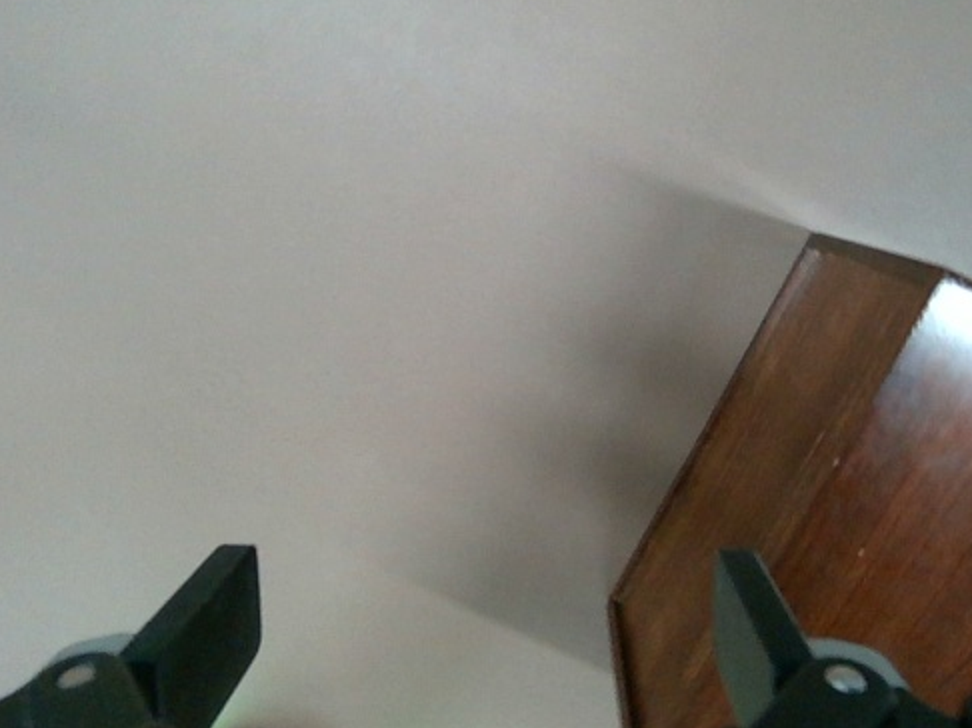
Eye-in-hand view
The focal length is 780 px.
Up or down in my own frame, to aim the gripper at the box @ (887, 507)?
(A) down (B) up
(A) down
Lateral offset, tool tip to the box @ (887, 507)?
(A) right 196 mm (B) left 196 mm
(A) right 196 mm
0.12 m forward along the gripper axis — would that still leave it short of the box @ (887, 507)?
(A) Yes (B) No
(A) Yes
